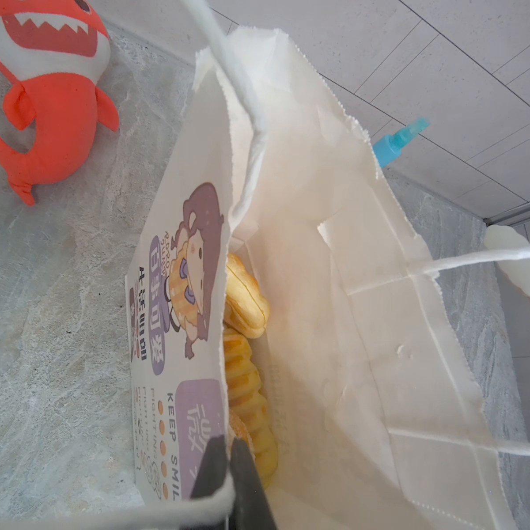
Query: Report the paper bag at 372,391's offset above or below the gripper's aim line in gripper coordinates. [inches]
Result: The gripper should go 3 in down.
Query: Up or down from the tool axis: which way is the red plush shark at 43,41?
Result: It's up.
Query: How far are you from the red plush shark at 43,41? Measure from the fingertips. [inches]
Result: It's 15 in.
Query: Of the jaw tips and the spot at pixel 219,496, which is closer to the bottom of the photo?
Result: The spot at pixel 219,496 is nearer the bottom of the photo than the jaw tips.
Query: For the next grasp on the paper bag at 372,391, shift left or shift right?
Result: That's right.
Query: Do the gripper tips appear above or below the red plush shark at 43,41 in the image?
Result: The gripper tips appear below the red plush shark at 43,41 in the image.
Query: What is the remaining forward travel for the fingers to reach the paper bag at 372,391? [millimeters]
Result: The paper bag at 372,391: 86 mm.
